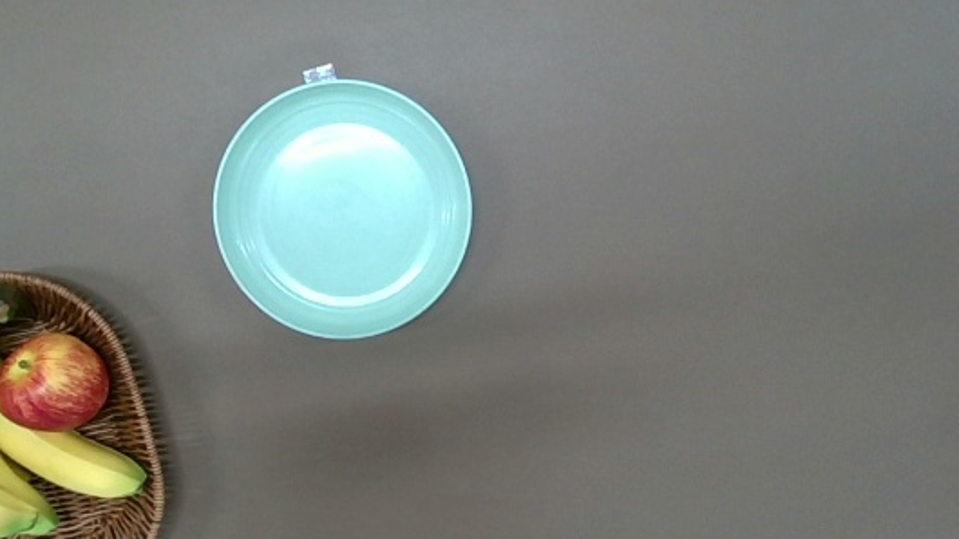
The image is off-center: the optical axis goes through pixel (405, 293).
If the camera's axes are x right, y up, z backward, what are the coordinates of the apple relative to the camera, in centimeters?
(-25.8, -6.8, -50.9)
